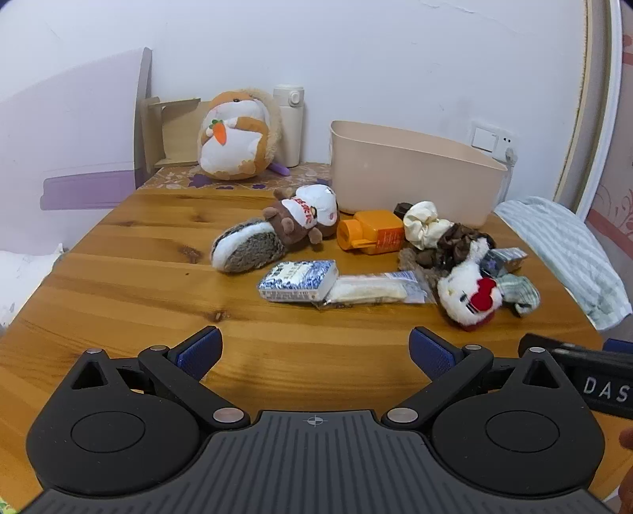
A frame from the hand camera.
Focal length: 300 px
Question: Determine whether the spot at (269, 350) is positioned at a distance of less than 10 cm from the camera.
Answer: No.

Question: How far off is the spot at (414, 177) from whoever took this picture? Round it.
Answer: 39 cm.

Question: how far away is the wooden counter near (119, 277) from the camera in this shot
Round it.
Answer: 28 cm.

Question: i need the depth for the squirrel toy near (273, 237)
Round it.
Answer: 31 cm.

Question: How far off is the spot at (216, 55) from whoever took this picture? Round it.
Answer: 51 cm.

